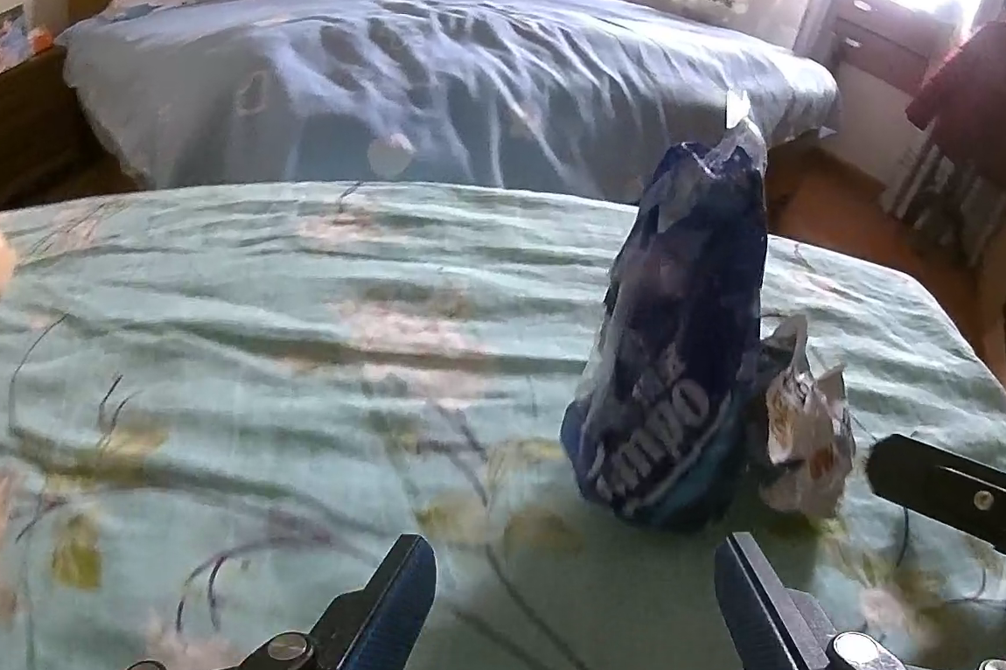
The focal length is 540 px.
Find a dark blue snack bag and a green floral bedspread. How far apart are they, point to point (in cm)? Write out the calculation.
Dark blue snack bag: pixel (678, 362), depth ≈ 13.0 cm
Green floral bedspread: pixel (245, 372), depth ≈ 17.2 cm
Gap in the image plane ≈ 14.5 cm
Depth gap = 17.2 − 13.0 = 4.2 cm
Total distance = √(gap in the image plane² + depth gap²) = √(14.5² + 4.2²) = 15.1 cm
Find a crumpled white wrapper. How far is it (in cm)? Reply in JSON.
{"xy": [806, 431], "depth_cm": 14.6}
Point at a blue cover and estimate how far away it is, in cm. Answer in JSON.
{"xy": [439, 73], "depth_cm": 37.1}
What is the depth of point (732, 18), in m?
1.495
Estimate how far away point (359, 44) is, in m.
0.348
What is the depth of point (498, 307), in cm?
22.1
